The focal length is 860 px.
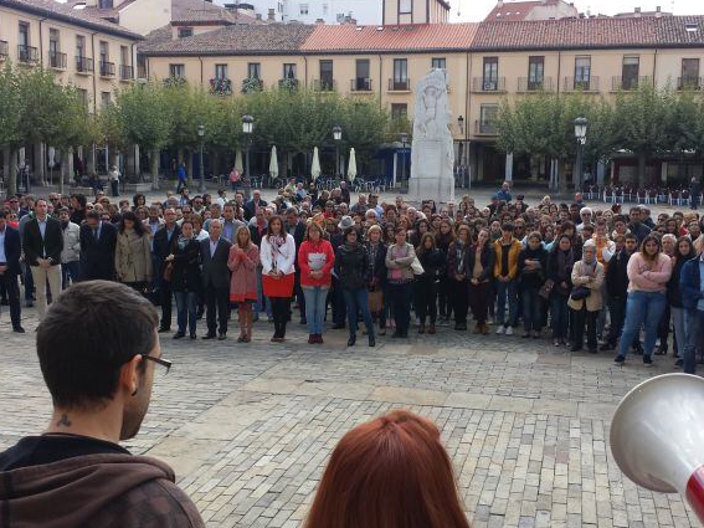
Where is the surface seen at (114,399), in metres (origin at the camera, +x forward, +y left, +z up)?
(2.27, 0.62, -0.36)

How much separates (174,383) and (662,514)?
5639 millimetres

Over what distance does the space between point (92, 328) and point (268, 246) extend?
1014 centimetres

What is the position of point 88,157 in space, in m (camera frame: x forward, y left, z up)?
(52.52, 15.97, 6.48)

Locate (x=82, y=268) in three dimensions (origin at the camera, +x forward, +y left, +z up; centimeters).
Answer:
(1312, 408, -8)

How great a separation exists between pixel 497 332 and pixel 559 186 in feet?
140

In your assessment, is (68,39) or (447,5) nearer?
(68,39)

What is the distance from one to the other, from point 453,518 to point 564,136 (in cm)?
4935

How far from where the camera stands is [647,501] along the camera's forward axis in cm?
647

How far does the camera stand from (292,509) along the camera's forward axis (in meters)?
6.20

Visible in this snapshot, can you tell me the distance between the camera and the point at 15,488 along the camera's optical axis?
6.70ft

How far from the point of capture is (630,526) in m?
6.01

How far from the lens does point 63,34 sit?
1989 inches

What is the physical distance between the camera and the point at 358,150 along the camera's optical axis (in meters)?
55.4

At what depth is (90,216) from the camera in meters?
12.9

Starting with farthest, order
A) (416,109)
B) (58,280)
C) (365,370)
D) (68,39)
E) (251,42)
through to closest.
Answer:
1. (251,42)
2. (68,39)
3. (416,109)
4. (58,280)
5. (365,370)

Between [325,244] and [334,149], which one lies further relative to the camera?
[334,149]

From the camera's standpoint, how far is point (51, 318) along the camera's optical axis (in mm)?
2239

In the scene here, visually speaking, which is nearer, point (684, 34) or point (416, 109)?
point (416, 109)

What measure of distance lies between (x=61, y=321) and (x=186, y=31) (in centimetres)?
6868

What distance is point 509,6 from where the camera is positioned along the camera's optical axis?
72957mm

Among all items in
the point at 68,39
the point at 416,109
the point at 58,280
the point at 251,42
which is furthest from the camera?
the point at 251,42

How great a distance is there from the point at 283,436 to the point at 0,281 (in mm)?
6896
